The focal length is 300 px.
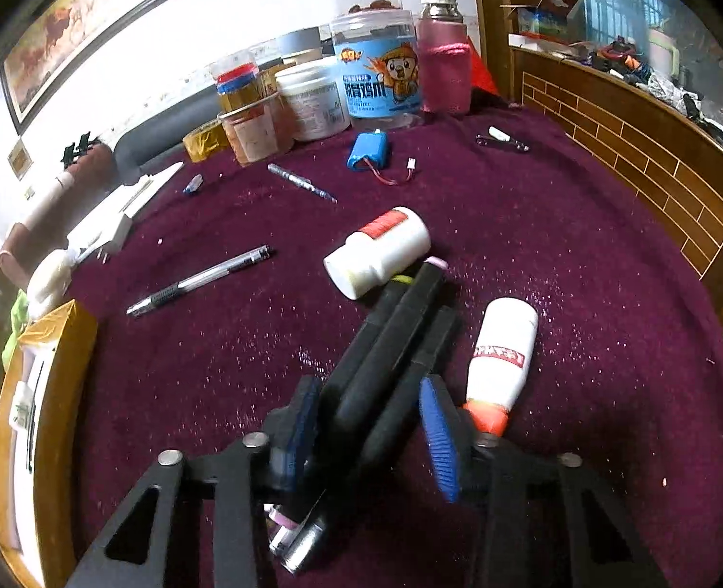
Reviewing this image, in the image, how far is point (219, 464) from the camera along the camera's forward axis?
61 mm

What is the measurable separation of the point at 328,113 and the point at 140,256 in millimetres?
286

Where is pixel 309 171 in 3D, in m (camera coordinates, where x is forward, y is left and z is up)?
(0.289, 0.055, 0.129)

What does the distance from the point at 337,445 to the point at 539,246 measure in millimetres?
177

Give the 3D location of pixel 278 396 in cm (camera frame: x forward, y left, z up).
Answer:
(14.2, 4.3, -5.3)

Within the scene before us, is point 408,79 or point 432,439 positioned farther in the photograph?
point 408,79

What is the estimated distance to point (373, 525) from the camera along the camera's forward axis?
0.096 meters

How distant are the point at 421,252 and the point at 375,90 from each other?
23.5 cm

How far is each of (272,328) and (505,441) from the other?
5.52 inches

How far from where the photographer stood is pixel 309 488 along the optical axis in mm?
100

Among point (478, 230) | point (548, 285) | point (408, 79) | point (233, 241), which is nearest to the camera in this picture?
point (548, 285)

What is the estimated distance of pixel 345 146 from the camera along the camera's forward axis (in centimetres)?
31.4

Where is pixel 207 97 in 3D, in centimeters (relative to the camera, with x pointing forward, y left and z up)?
(103.6, 73.1, 94.6)

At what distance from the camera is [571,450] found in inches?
3.81

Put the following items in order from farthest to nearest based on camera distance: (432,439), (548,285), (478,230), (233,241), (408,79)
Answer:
(408,79), (233,241), (478,230), (548,285), (432,439)

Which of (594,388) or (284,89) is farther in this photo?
(284,89)

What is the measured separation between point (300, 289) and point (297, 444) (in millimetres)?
122

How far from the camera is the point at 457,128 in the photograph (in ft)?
0.986

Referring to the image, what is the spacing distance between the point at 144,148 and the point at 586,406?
69.39 inches

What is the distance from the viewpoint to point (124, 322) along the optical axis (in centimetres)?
20.4

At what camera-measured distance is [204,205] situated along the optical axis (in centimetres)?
29.8

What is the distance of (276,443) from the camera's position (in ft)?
0.240

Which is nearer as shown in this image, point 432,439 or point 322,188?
point 432,439
